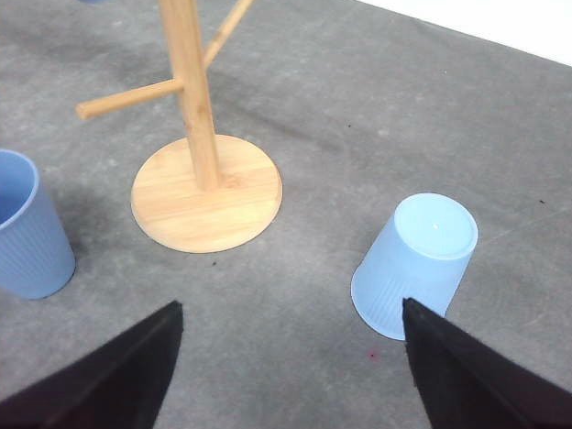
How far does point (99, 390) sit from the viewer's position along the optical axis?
3.14 inches

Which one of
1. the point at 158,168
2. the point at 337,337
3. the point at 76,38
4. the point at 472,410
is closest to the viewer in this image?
the point at 472,410

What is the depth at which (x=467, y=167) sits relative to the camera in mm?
468

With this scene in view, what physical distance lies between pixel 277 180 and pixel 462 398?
35.3cm

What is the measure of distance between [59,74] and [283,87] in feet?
0.94

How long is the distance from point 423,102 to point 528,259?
0.24 meters

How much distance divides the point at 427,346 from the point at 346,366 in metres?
0.24

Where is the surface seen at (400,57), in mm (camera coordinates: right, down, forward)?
(163, -225, 592)

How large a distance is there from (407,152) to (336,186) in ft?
0.33

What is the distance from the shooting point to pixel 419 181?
45.3cm

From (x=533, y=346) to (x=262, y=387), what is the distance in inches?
8.97

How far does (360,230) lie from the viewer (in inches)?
16.17

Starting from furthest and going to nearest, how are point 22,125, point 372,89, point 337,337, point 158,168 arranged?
point 372,89
point 22,125
point 158,168
point 337,337

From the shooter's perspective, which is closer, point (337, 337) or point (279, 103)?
point (337, 337)

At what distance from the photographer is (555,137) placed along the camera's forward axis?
504 mm

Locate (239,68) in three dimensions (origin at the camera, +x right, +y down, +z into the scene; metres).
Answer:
(-0.062, -0.197, 0.562)

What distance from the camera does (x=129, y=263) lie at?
379mm

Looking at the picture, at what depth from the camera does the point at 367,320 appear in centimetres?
35.0

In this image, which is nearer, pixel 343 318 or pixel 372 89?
pixel 343 318

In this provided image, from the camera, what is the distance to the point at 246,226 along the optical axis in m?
0.40

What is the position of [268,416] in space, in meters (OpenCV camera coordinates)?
(-0.013, 0.149, 0.307)

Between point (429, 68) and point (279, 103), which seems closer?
point (279, 103)

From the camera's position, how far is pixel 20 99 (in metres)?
0.51
